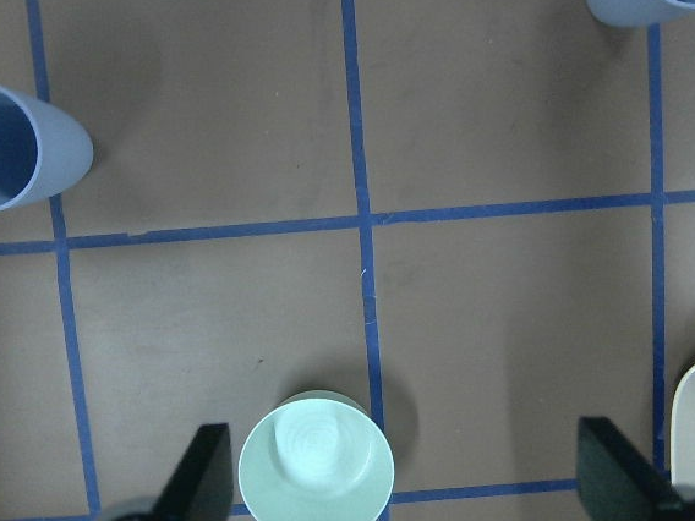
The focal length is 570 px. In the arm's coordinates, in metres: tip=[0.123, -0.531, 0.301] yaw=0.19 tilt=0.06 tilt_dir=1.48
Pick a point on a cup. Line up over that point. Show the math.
Cup: at (28, 151)
Spot straight below the gripper: (370, 283)
Offset right in the picture ≈ -0.265 m
Offset up in the picture ≈ 0.114 m
Picture right, in the arm's axes = (cos(yaw), sin(yaw)) = (cos(0.19), sin(0.19)) = (0.982, 0.189)
Picture up, in the arm's axes = (-sin(yaw), cos(yaw)) = (-0.189, 0.982)
Move = offset right * picture right + offset up * picture up = -0.265 * (0.982, 0.189) + 0.114 * (-0.189, 0.982) = (-0.282, 0.062) m
Goal = tip + move = (0.123, -0.531) + (-0.282, 0.062) = (-0.159, -0.469) m
Distance to move = sqrt((-0.282)^2 + 0.062^2) = 0.289 m
Lined up already (within 0.02 m)? 0.289 >= 0.02, so no
